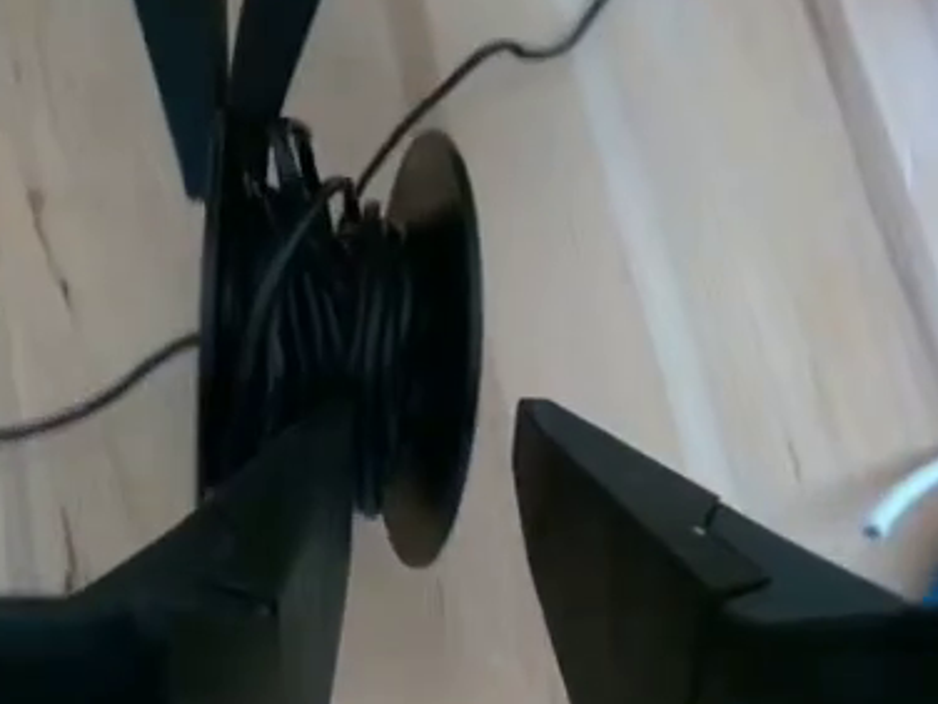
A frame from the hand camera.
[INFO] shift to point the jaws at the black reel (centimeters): 1.4 to the left / 1.8 up
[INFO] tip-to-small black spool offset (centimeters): 0.4 to the left / 0.7 down / 0.1 back
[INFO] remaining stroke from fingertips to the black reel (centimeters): 1.2
